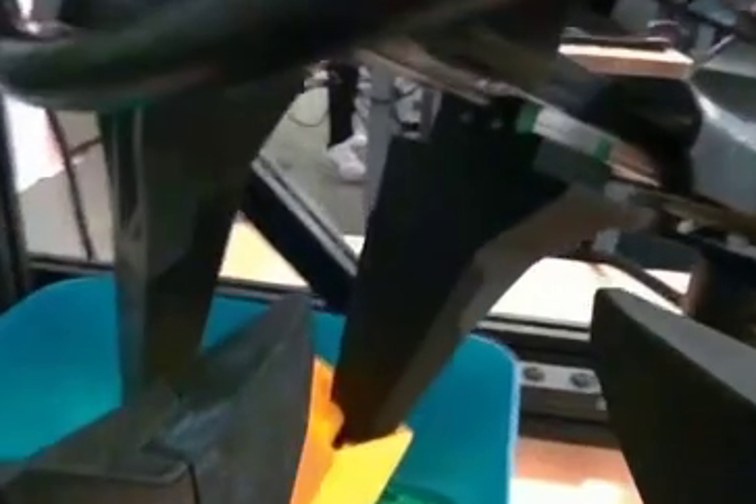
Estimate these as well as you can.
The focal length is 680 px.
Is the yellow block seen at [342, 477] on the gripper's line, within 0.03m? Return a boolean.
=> False
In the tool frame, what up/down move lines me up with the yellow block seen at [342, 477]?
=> Down 3.9cm
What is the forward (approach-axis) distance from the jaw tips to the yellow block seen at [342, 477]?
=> Roughly 1.1cm
